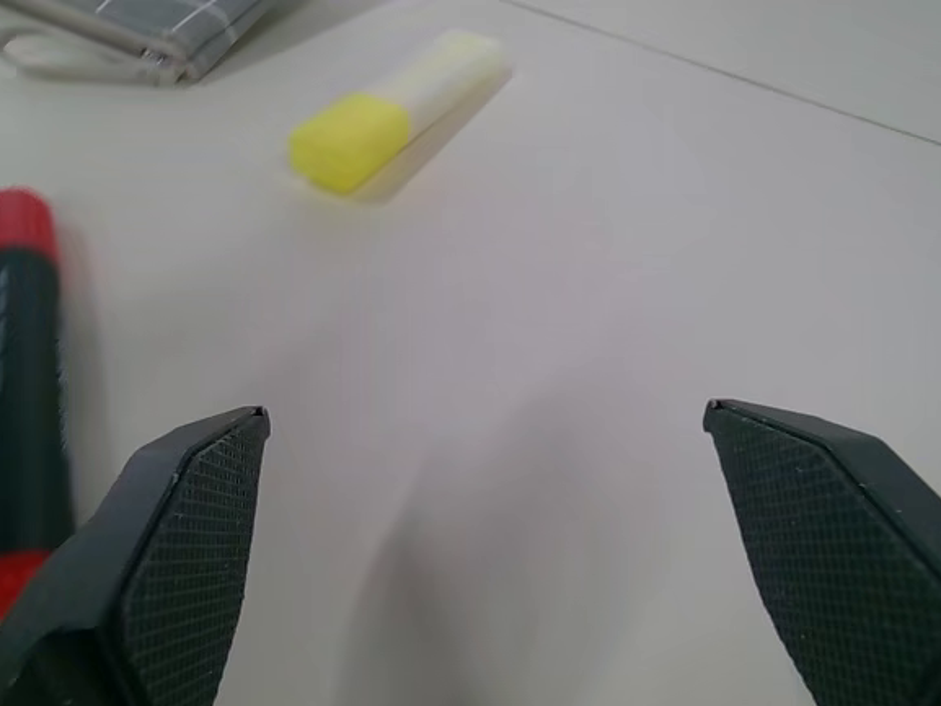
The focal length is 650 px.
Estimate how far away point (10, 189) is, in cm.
16.5
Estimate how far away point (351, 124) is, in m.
0.197
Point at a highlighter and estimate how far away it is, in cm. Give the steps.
Position in the image: (393, 110)
Endpoints: (380, 81), (416, 135)
Apparent size = √((416 − 380)² + (135 − 81)²) = 65 px
Actual size ≈ 2.2 cm
Depth = focal length × actual size ÷ apparent size = 650 × 2.2 ÷ 65 = 22.0 cm
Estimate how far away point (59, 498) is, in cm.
12.1
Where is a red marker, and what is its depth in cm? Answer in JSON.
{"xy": [8, 393], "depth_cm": 12.8}
